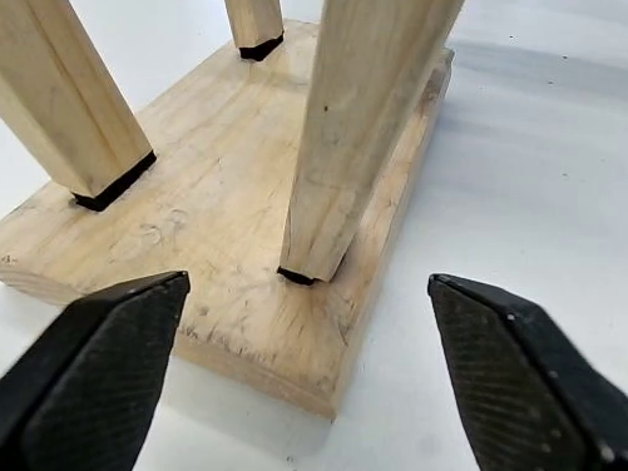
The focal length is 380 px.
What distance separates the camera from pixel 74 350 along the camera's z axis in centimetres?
6.4

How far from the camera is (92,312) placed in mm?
71

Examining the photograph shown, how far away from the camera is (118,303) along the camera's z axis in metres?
0.072

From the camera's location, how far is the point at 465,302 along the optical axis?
0.084 meters

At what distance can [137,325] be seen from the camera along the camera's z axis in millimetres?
75

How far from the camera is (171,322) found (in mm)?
94

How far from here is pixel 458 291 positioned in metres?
0.088
